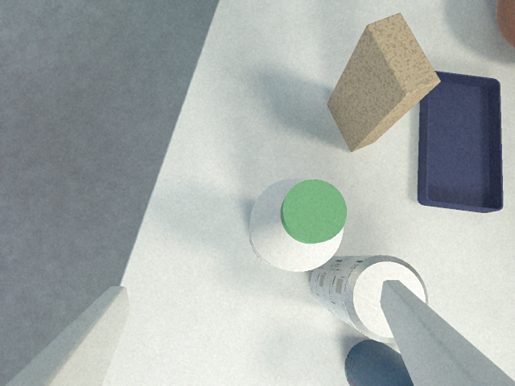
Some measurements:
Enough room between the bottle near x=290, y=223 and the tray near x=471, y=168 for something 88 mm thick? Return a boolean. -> True
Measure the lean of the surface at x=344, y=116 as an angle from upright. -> 0 deg
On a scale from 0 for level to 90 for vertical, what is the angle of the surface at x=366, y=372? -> 90 deg
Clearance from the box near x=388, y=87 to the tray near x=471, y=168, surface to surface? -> 50 mm
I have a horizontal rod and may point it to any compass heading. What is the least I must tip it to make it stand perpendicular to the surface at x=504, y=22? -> 22 deg
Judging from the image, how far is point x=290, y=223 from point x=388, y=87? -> 161 mm
